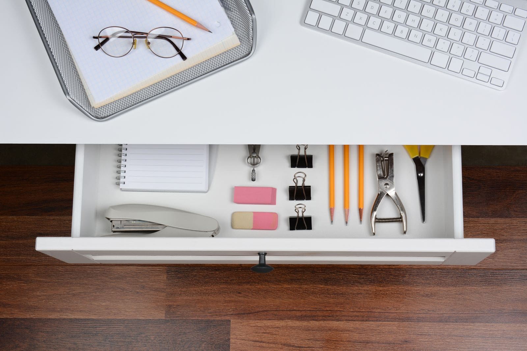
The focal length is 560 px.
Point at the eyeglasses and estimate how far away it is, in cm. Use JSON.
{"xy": [152, 41], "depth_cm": 72.2}
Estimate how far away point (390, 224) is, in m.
0.856
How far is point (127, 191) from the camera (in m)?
0.870
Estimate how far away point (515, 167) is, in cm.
111.8
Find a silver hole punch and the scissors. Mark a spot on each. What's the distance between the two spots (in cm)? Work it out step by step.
Silver hole punch: at (386, 191), depth ≈ 85.0 cm
Scissors: at (420, 169), depth ≈ 85.0 cm
Offset in the image plane ≈ 6.0 cm
Depth offset = 85.0 − 85.0 = 0.0 cm
Total distance = √(offset in the image plane² + depth offset²) = √(6.0² + 0.0²) = 6.0 cm
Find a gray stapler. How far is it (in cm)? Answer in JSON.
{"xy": [159, 221], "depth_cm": 80.4}
